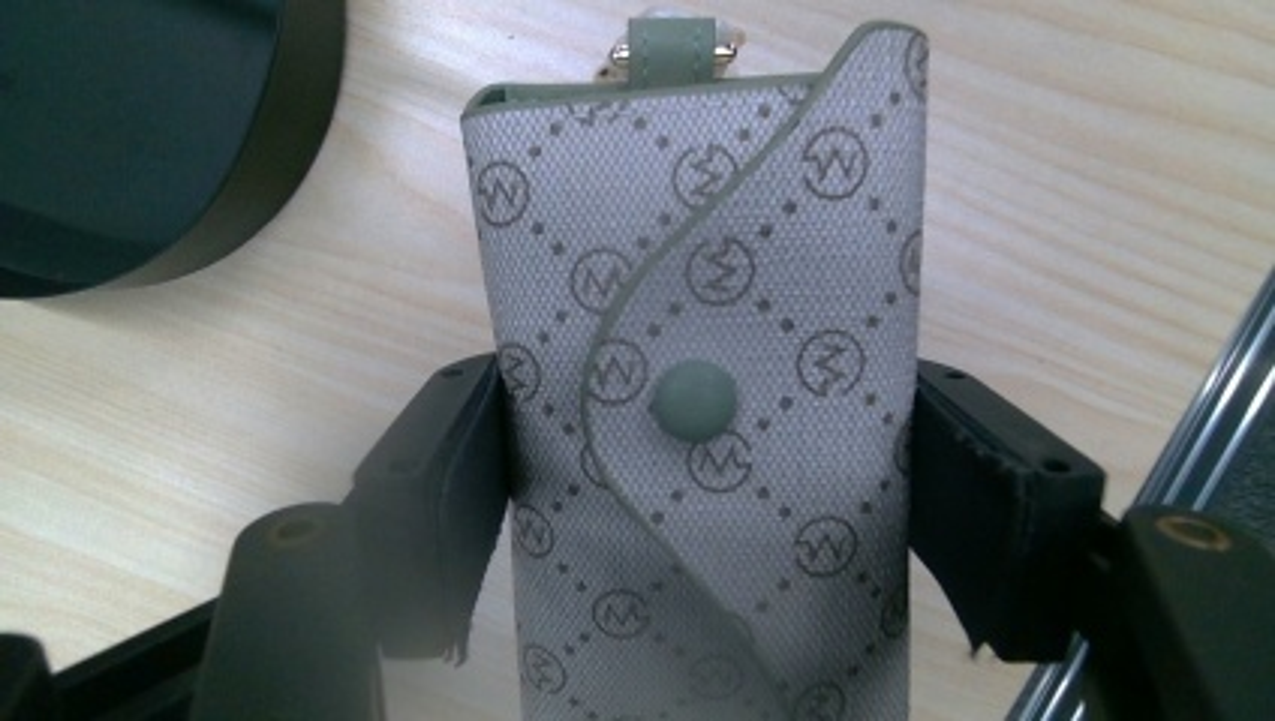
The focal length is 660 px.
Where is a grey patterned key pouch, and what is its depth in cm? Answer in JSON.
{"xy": [696, 202], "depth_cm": 7.3}
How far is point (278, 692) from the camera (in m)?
0.047
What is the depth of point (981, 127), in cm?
17.3
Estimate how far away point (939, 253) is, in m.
0.179
